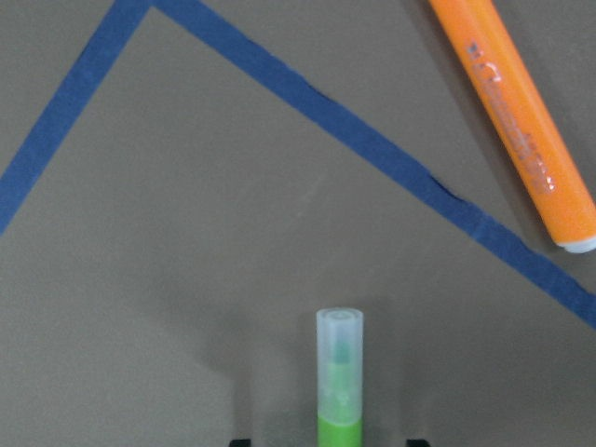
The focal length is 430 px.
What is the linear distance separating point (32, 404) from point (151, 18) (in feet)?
0.45

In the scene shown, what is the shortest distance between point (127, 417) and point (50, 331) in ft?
0.13

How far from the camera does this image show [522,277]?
0.15m

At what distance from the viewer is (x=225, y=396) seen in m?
0.15

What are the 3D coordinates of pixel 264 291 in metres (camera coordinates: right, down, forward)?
(-0.012, 0.023, 0.150)

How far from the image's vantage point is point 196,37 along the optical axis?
0.457 ft

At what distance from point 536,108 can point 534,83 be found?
0.69 inches

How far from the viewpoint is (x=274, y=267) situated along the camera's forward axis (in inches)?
5.88

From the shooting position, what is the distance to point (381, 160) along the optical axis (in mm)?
147

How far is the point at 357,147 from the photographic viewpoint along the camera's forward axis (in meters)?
0.15

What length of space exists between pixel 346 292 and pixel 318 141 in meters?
0.05

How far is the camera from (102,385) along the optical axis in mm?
151

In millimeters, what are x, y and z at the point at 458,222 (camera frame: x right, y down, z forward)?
(56, -1, 151)

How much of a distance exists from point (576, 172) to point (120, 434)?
180 mm

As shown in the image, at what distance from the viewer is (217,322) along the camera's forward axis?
0.494ft

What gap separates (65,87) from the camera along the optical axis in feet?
0.46

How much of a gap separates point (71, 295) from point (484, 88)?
15.2cm

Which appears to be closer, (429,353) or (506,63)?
(506,63)

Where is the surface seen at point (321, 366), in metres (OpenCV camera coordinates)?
(0.008, 0.048, 0.146)

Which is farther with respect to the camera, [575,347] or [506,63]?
[575,347]
